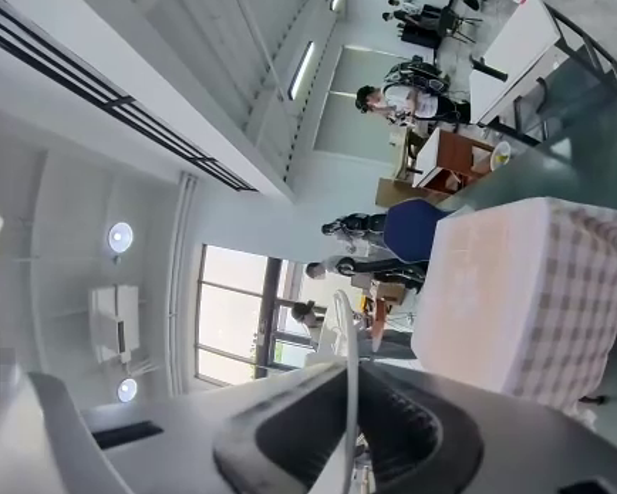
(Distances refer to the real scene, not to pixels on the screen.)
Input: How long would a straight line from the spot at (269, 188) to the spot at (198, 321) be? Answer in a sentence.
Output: I get 363 cm.
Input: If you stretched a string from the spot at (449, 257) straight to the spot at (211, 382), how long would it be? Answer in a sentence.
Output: It comes to 586 cm.
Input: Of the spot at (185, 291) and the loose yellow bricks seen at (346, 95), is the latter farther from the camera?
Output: I can't tell, because I don't see any loose yellow bricks.
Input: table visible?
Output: Yep
